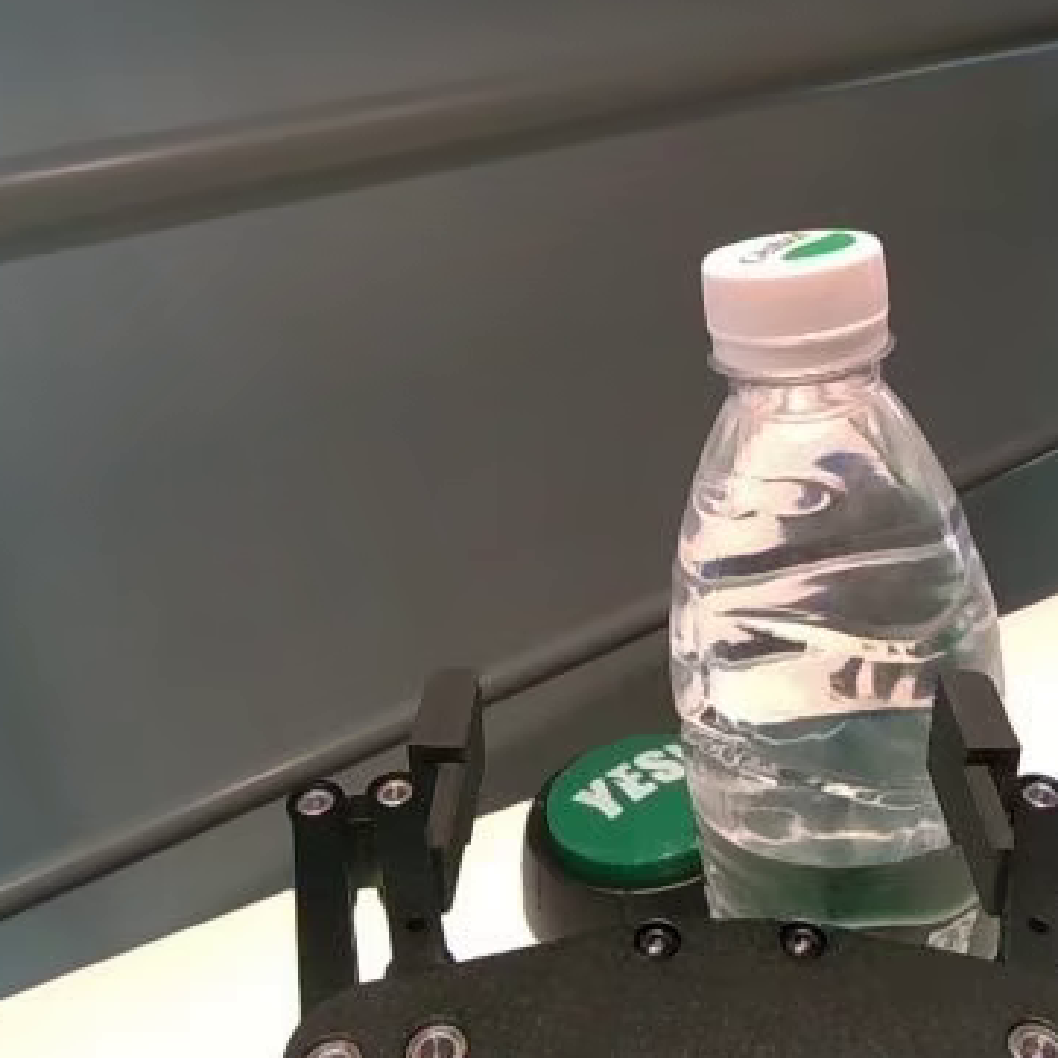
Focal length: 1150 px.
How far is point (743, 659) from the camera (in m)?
0.193
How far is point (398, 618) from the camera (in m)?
0.902
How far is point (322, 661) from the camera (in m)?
0.877
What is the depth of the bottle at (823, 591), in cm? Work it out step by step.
Actual span ~ 5.7 cm
Opposite edges: (670, 591), (992, 591)
Span in pixels = 992 - 670 = 322 px
Depth = focal length * actual span / span in pixels = 1150 * 5.7 / 322 = 20.4 cm
